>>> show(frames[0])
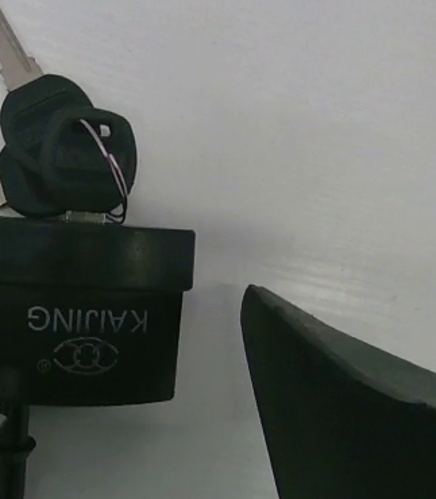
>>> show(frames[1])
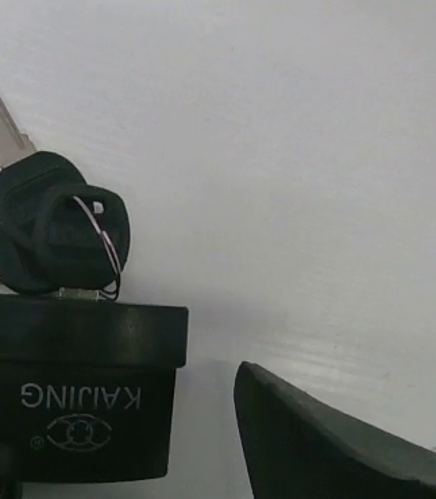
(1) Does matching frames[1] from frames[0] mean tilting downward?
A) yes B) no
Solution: B) no
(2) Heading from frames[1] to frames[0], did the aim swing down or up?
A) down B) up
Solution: A) down
